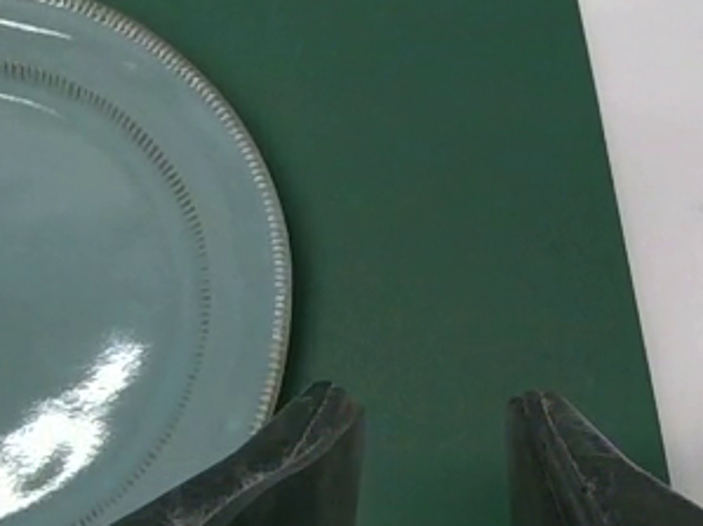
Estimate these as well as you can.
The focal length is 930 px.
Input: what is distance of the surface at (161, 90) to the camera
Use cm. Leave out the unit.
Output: 31.5
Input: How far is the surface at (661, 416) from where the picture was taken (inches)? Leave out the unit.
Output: 11.9
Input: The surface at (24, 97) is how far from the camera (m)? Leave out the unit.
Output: 0.323
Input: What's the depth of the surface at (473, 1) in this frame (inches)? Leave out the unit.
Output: 13.2
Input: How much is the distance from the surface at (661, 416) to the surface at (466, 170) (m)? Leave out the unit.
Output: 0.108
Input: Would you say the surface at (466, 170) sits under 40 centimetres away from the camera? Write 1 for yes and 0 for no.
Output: 1
